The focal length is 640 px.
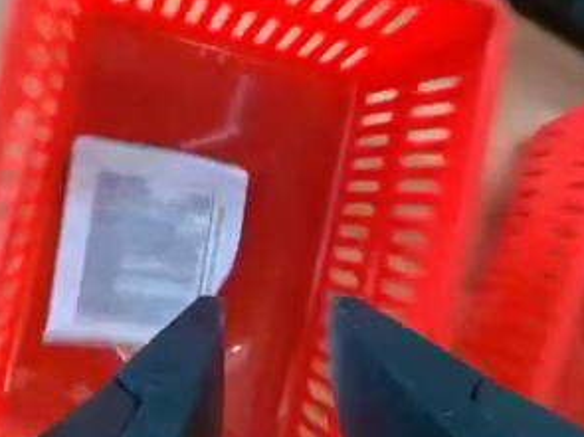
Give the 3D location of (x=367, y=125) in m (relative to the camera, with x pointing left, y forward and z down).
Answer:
(-0.022, 0.197, -0.028)

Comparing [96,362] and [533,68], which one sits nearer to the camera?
[96,362]

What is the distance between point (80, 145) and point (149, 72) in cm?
3.0

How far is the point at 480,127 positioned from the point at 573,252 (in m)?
0.05

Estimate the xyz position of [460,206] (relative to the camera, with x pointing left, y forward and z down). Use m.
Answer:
(-0.039, 0.157, -0.003)

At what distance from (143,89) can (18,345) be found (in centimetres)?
8.0

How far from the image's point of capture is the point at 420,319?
161 mm

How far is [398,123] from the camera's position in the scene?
18.4 centimetres

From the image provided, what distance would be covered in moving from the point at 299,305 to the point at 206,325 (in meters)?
0.11

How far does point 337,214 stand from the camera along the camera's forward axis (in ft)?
0.66

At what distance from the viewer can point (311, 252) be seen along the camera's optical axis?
0.656 ft

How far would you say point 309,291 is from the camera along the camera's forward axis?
0.655 feet

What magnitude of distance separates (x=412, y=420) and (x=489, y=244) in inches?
6.45

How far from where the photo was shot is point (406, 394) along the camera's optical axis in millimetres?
73

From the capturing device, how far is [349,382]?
0.09 m

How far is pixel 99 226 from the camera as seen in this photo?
6.79 inches

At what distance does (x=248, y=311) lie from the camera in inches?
7.61

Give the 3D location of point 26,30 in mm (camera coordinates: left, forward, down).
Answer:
(51, 118, -36)

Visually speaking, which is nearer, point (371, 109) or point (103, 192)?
point (103, 192)

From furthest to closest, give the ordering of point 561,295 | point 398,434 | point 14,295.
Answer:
point 561,295, point 14,295, point 398,434

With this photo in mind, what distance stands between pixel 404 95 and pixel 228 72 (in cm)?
5.1

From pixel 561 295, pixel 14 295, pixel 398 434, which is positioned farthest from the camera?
pixel 561 295
